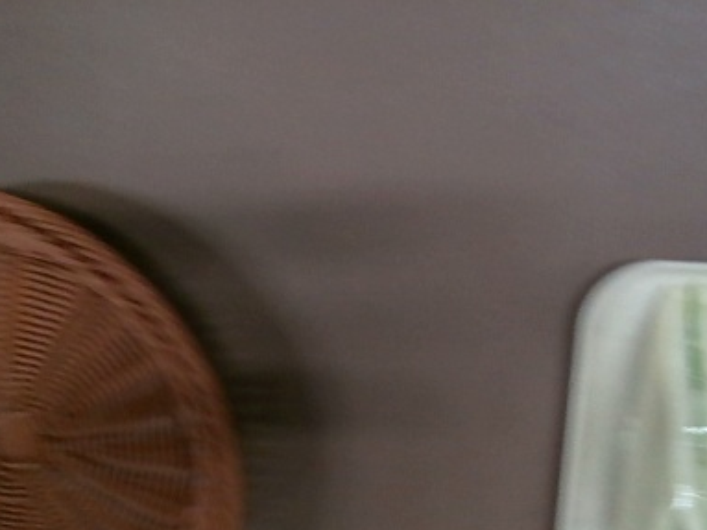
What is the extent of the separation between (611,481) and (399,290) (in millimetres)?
146

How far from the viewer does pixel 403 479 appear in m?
0.384

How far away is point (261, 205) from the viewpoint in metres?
0.369

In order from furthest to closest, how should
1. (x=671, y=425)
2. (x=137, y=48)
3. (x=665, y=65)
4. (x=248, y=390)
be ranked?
(x=248, y=390) → (x=137, y=48) → (x=671, y=425) → (x=665, y=65)

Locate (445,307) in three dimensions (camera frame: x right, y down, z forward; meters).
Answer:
(0.047, 0.022, 0.360)

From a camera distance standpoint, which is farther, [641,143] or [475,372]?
[475,372]

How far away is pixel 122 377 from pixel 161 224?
88mm

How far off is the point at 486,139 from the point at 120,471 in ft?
0.892

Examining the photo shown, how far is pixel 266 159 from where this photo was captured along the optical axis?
0.364 meters

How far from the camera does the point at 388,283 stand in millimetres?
363

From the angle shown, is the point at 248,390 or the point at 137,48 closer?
the point at 137,48

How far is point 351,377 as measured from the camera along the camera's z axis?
378mm

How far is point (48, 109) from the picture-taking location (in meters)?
0.383

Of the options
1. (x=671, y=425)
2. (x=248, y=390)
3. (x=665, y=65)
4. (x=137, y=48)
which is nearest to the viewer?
(x=665, y=65)

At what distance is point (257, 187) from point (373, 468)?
163mm

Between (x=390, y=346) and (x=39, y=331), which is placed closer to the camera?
(x=390, y=346)

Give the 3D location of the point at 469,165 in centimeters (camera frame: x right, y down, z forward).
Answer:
(5.5, -4.7, 34.4)

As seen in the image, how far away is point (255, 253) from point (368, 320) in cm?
6.8

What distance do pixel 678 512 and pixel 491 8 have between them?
26.1 centimetres

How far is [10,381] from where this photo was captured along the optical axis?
0.409 metres

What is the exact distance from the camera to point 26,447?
417 millimetres

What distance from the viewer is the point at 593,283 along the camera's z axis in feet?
1.122

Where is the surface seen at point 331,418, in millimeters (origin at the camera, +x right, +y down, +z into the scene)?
(-12, 84, 385)
